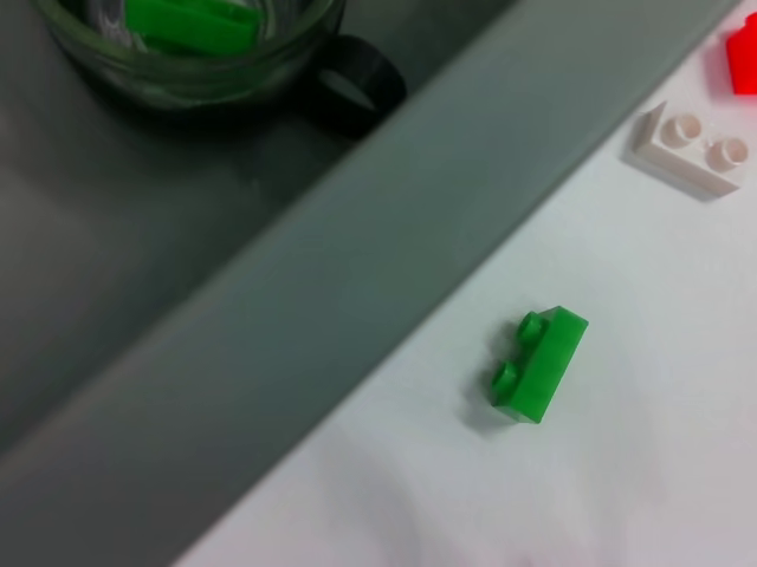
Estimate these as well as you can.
Keeping the white block at (677, 142) visible while masking the green block at (524, 386), from which side of the image should a card slide in: right or left?
Answer: left
From this camera angle, which side of the white block at (677, 142) should you avoid searching to find the green block at (524, 386): left or right?
Answer: right
Which side edge of the frame is the red block at (742, 44) closest to: left or right?
Answer: right
Trimming the image from the bottom edge upward, which of the red block at (742, 44) or the white block at (677, 142) stays visible longer?
Answer: the red block
